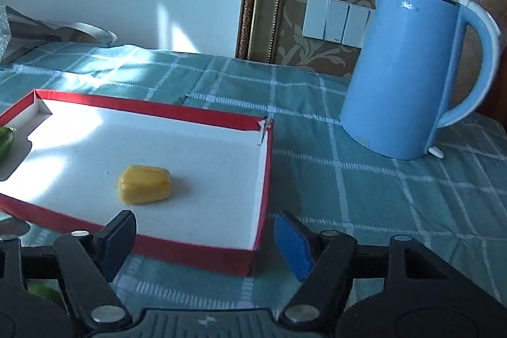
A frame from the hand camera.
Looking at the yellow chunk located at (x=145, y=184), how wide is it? roughly 4.9 centimetres
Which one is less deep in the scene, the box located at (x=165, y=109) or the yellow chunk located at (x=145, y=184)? the yellow chunk
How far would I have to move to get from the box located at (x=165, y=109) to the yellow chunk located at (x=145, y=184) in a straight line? roughly 12.7 centimetres
